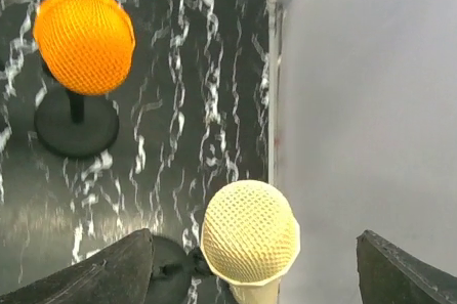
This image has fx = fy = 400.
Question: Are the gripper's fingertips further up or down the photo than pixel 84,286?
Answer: up

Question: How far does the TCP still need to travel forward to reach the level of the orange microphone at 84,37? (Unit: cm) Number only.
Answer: 9.6

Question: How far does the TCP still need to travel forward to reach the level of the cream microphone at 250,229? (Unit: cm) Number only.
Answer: 1.9

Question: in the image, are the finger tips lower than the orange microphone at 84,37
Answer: yes

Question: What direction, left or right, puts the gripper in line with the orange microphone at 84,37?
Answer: left

